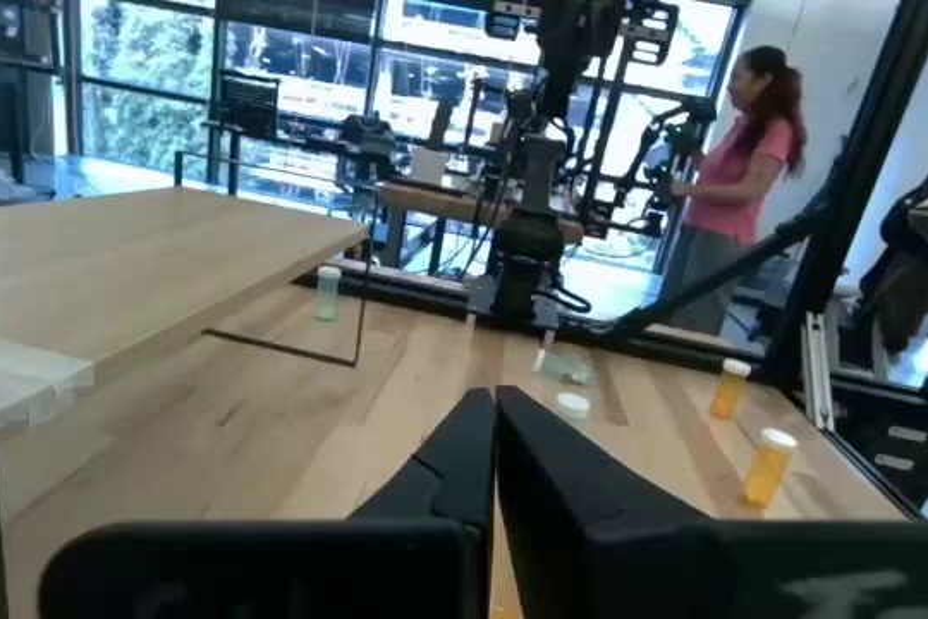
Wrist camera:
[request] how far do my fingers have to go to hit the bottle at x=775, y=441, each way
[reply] 25.7 centimeters to the right, 19.0 centimeters down, 28.6 centimeters forward
